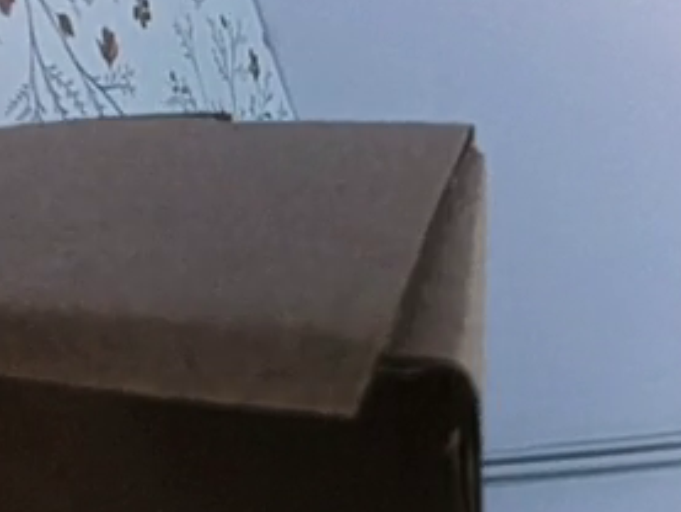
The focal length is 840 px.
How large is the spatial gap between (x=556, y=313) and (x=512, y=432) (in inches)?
7.76

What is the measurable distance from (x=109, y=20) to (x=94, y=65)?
0.026 metres

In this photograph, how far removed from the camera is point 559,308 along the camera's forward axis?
2.318 ft

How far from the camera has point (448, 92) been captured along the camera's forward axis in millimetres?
558

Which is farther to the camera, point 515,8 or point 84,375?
point 515,8

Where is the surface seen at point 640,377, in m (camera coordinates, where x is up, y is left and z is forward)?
(-0.118, -0.290, 0.770)

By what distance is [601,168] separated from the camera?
59.1 centimetres

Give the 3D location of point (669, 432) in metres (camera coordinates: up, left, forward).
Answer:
(-0.189, -0.350, 0.835)

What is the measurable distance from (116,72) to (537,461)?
681 mm

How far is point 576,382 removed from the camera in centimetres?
78.3

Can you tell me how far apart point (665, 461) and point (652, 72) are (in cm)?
48.7

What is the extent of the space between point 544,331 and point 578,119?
0.238 m

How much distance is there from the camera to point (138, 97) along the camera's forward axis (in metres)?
0.359

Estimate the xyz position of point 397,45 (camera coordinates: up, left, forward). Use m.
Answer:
(0.137, -0.035, 0.536)

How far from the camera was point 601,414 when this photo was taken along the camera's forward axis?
0.824 meters

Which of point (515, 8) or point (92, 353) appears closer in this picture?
point (92, 353)

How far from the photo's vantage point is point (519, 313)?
719mm

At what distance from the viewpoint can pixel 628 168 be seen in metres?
0.588

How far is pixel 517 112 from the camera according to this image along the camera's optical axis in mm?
564

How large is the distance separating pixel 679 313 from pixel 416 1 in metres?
0.380
